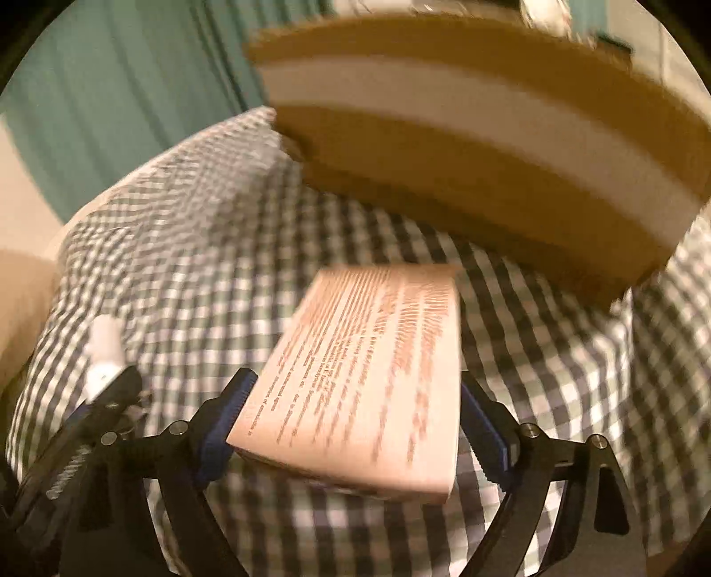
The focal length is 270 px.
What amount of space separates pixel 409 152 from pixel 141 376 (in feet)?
0.811

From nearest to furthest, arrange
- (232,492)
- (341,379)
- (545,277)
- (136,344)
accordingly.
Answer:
(341,379) < (232,492) < (545,277) < (136,344)

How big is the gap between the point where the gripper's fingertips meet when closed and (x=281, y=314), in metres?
0.073

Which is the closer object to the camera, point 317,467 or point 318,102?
point 317,467

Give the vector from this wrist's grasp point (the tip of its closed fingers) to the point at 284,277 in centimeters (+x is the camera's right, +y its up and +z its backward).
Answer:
(-5.2, 5.1, -6.3)

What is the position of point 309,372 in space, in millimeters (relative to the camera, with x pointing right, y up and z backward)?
(-17, -28, -98)

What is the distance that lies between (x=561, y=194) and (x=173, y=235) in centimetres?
34.3

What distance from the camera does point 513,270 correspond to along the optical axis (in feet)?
0.527

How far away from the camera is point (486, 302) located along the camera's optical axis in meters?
0.153

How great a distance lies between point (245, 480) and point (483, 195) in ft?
0.659

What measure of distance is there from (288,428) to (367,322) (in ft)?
0.176

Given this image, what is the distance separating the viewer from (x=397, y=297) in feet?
0.401

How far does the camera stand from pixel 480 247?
0.564ft

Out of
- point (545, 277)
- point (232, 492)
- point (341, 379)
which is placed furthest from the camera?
point (545, 277)

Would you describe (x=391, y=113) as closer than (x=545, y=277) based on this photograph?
Yes

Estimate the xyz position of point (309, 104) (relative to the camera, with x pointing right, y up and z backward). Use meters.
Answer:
(-0.027, 0.111, -0.127)

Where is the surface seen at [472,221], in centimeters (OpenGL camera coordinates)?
(6.6, 4.3, -14.2)

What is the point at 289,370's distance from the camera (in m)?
0.099

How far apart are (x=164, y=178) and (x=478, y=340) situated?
18.74 inches

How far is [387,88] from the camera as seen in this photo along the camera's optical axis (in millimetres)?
97

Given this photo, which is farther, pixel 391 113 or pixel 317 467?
pixel 391 113

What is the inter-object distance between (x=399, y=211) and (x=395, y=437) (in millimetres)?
143

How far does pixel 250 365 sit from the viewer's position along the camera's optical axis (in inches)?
6.29

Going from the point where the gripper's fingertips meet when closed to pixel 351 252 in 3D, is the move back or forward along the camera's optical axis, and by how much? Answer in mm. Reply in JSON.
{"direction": "forward", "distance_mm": 61}

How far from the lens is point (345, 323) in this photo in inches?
4.52

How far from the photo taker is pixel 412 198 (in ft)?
0.508

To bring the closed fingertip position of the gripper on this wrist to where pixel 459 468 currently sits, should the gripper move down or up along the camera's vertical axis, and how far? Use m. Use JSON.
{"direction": "down", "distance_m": 0.047}
